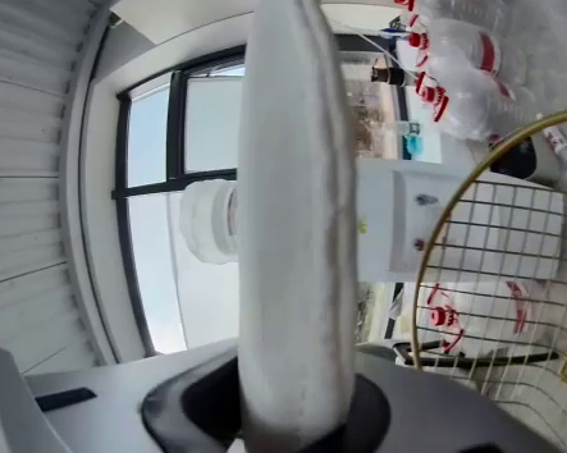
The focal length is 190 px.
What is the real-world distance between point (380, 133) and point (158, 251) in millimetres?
1789

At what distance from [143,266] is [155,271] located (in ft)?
0.458

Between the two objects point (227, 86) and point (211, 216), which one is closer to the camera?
point (211, 216)

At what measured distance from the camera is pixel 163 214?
4.216 ft

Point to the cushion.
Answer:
[296, 177]

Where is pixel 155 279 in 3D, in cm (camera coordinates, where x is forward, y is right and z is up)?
(136.8, -105.8, -42.6)

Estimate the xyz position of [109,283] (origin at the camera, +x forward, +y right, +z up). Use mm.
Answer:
(1196, -1426, -440)

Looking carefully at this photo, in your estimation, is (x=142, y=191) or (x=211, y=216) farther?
(x=142, y=191)

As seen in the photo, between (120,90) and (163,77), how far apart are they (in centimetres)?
43.9

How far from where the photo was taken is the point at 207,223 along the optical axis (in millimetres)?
514

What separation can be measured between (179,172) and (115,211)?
758mm

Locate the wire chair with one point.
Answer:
(520, 242)

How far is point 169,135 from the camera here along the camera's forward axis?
3.771ft

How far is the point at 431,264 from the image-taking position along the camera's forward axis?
40.8 cm

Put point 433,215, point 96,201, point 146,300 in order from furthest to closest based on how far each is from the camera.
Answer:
point 146,300 → point 96,201 → point 433,215

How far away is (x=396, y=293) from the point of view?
1.022m

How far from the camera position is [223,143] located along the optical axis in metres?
1.182

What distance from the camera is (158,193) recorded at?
122.1 cm

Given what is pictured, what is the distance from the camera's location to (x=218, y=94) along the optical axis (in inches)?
45.76
